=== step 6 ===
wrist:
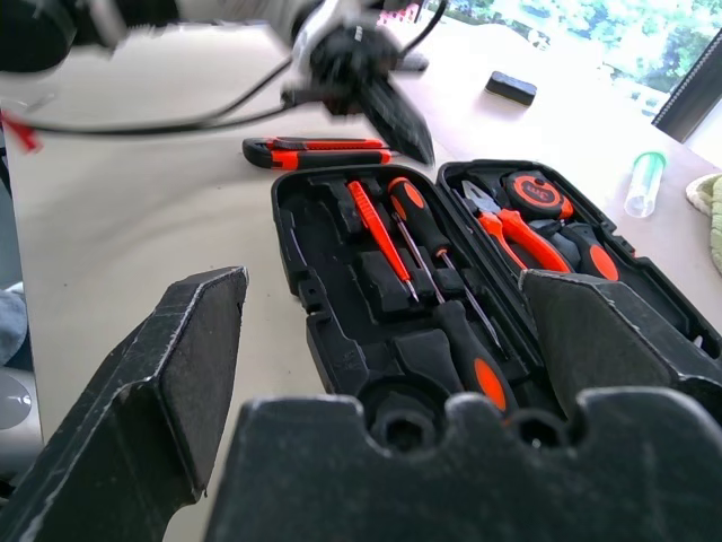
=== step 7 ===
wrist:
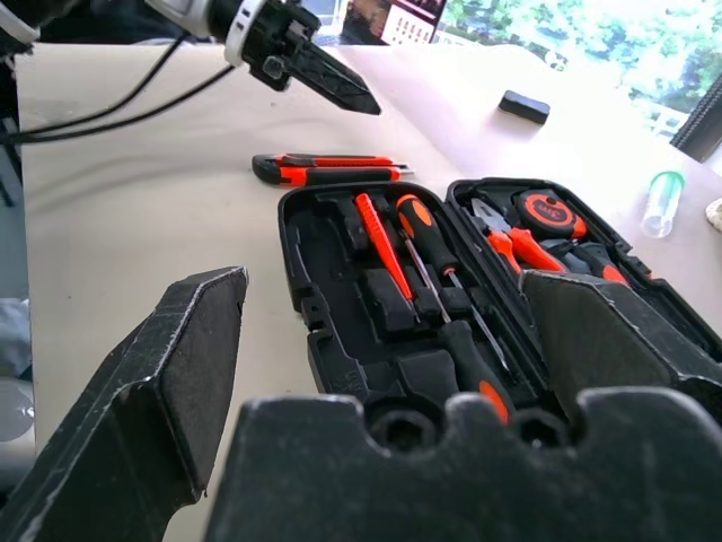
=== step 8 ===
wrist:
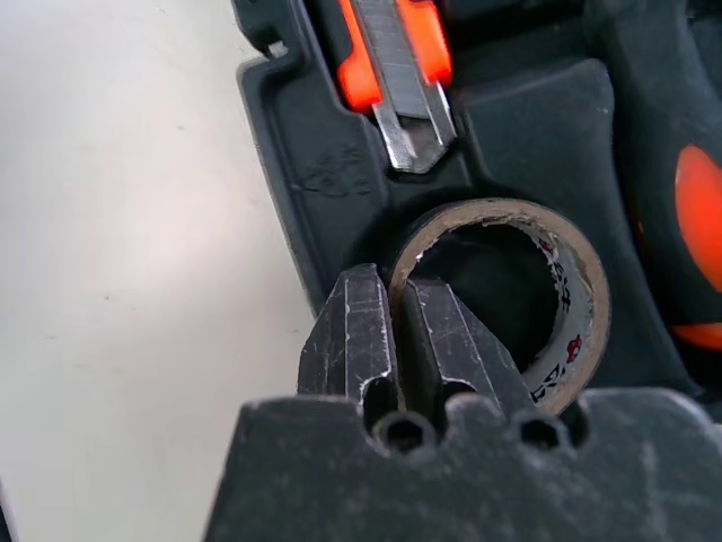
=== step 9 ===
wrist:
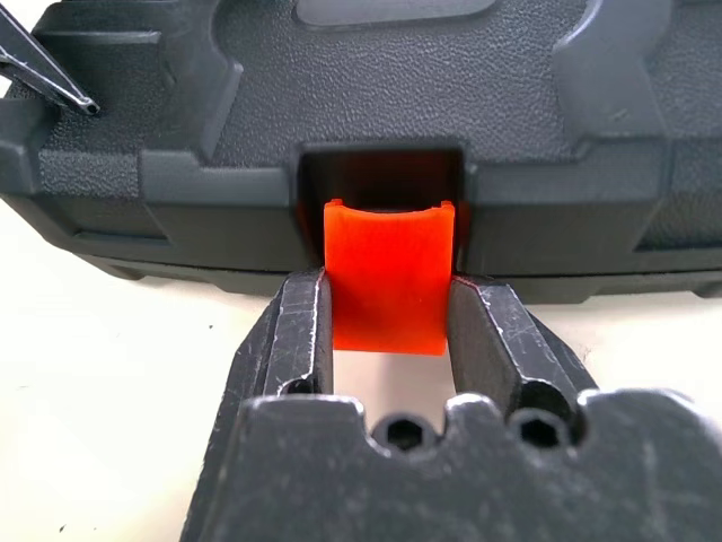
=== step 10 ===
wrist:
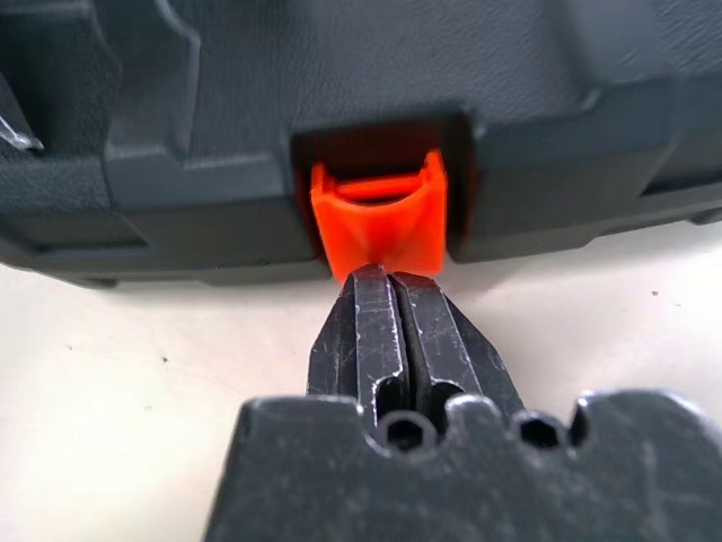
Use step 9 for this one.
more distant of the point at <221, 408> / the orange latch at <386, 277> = The orange latch at <386, 277>.
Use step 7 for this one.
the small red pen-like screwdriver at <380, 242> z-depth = 13 in.
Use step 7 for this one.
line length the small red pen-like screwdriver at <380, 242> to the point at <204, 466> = 11 in.
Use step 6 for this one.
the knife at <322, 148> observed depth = 16 in.
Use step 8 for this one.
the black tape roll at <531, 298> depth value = 4 in.
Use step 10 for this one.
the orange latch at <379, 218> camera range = 3 in.
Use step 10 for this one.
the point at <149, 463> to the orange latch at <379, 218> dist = 4 in.
